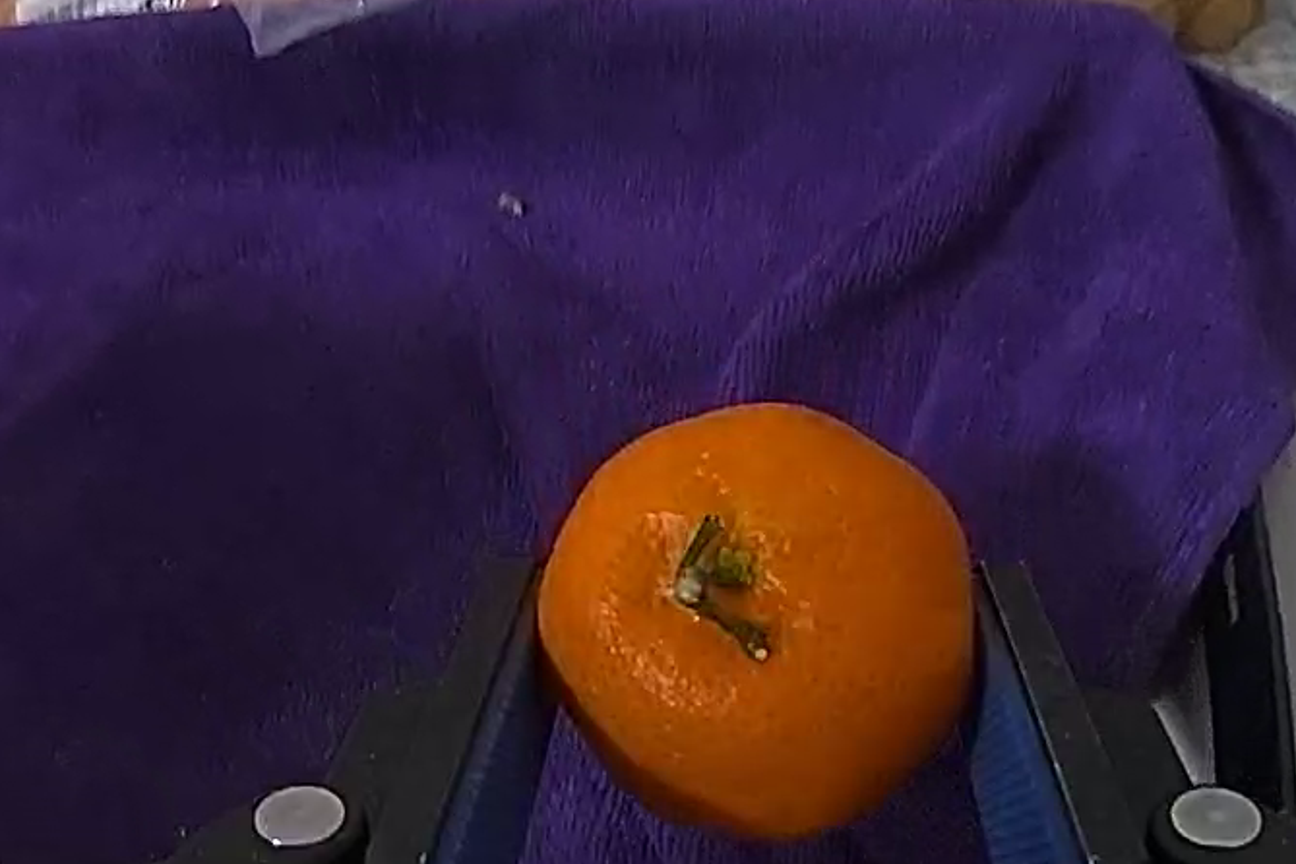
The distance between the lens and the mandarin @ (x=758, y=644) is 0.096 m.
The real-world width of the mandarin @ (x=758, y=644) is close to 0.040 m.
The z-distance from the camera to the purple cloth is 0.202 m.
